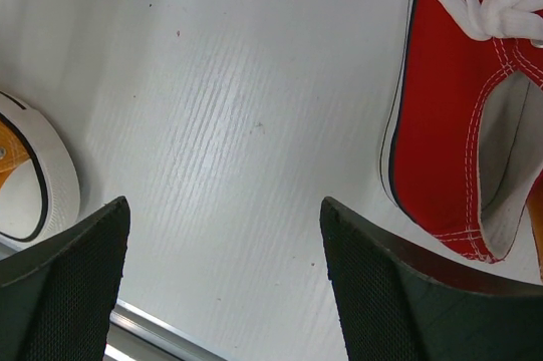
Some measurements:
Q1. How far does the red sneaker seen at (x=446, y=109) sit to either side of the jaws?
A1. right 10.5 centimeters

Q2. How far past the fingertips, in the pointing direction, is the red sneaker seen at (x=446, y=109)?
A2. 5.3 centimeters

